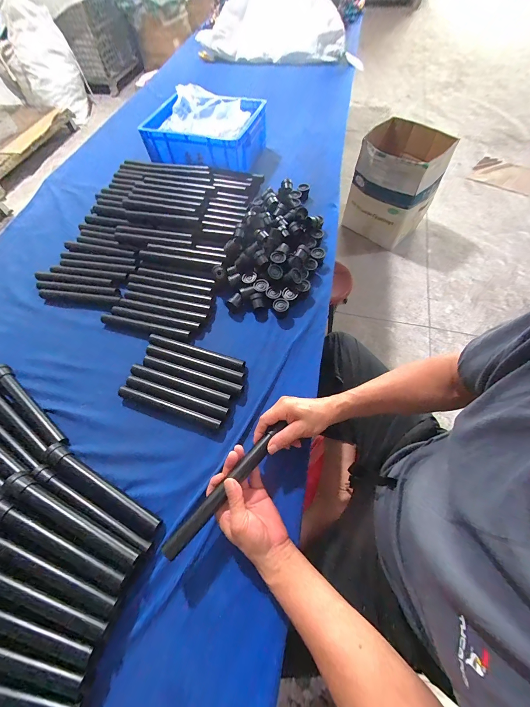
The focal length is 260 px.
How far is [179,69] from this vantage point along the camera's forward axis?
1212 millimetres

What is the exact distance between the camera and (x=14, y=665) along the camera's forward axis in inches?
12.79

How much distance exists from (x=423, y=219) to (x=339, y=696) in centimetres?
181.0

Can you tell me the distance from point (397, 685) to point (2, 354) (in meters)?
0.850

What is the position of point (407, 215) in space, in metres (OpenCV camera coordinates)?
(0.753, -0.732, 1.386)

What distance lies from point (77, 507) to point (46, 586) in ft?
0.306

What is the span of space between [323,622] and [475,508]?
0.229 m

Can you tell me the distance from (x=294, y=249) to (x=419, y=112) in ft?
7.668

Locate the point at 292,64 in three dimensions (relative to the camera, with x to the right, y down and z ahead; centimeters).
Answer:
(12.2, -127.1, 115.2)

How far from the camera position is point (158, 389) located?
20.25 inches

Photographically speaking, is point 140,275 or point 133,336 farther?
point 140,275

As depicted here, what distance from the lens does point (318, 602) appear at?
32.5 cm

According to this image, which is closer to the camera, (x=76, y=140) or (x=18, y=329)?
(x=18, y=329)

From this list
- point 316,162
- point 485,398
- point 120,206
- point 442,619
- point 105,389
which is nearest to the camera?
point 442,619

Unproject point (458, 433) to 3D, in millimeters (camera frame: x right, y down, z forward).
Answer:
(239, 100, 324)

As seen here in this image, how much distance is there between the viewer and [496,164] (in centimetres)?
184.0

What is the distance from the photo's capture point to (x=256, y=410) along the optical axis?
504 millimetres

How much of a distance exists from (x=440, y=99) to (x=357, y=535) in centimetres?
284.3

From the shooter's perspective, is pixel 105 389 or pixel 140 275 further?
pixel 140 275

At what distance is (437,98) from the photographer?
1915 millimetres

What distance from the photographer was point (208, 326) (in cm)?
58.0

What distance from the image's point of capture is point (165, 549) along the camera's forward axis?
0.355 meters

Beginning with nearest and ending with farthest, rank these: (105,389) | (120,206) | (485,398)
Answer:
(485,398), (105,389), (120,206)
